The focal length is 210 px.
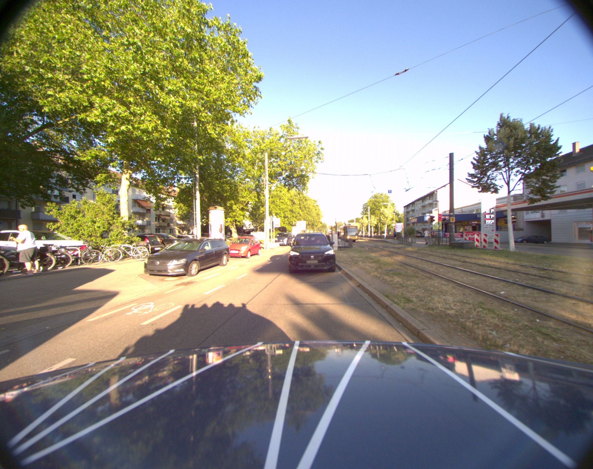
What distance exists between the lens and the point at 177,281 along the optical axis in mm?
8005

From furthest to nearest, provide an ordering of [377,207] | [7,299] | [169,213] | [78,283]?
[377,207] > [169,213] > [78,283] > [7,299]

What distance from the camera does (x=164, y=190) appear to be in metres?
23.3

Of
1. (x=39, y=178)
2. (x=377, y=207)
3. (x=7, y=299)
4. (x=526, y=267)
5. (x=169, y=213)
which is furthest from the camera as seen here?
(x=377, y=207)

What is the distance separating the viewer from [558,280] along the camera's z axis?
6.62 m

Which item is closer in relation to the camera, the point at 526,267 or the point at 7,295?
the point at 7,295

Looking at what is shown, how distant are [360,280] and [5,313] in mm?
8825

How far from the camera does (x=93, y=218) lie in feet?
39.8

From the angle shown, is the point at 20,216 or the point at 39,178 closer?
the point at 39,178

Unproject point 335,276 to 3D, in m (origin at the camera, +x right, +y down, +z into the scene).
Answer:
(1.47, 1.53, 7.96)

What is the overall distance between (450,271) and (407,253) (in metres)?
7.79

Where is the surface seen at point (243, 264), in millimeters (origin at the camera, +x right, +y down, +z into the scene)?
(-3231, 1655, 12427)

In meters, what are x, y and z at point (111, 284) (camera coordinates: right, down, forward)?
(-6.26, 1.61, 7.02)

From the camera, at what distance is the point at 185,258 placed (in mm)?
8010

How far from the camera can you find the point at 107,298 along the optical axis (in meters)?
5.81

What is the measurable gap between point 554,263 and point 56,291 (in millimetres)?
18327

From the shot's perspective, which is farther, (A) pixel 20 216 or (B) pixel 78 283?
(A) pixel 20 216

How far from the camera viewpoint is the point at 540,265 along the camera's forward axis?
913 centimetres

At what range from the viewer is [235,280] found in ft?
26.4

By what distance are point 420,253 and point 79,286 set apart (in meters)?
18.7

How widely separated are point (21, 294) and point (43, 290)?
0.41 metres

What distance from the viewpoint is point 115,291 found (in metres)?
6.38

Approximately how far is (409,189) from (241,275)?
17233mm
